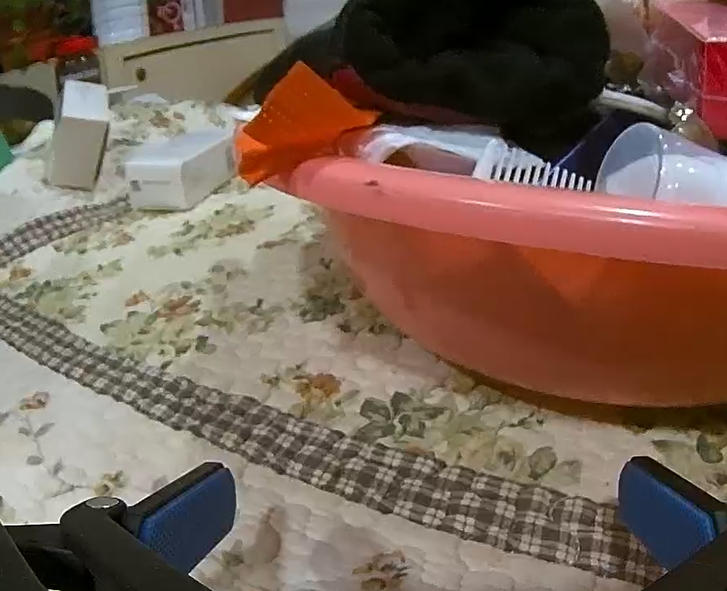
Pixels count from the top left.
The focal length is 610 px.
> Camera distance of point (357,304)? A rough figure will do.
Estimated at 31 cm.
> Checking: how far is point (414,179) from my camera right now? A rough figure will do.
Looks like 15 cm.
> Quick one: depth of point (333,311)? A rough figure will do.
Roughly 31 cm from the viewpoint.
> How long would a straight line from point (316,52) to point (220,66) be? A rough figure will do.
About 123 cm.
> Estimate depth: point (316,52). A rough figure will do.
21 cm.
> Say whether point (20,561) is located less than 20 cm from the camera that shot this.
Yes.
